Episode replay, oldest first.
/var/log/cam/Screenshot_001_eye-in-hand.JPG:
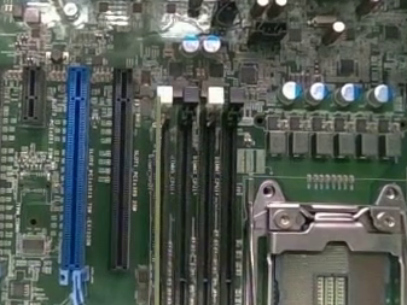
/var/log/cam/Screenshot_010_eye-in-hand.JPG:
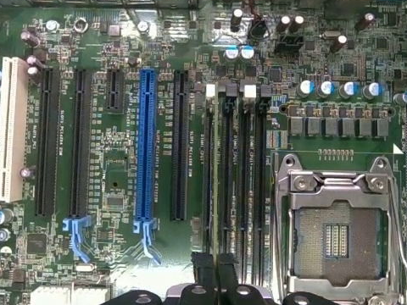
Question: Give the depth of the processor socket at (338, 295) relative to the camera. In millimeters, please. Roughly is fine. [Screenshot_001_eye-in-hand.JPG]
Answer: 220mm.

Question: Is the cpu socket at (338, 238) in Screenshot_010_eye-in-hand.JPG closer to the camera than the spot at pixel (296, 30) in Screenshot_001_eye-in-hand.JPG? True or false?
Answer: True.

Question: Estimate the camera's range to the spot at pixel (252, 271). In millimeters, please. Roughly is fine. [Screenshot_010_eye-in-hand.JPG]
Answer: 204mm.

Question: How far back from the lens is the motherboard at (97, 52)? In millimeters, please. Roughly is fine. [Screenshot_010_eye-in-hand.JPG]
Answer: 208mm.

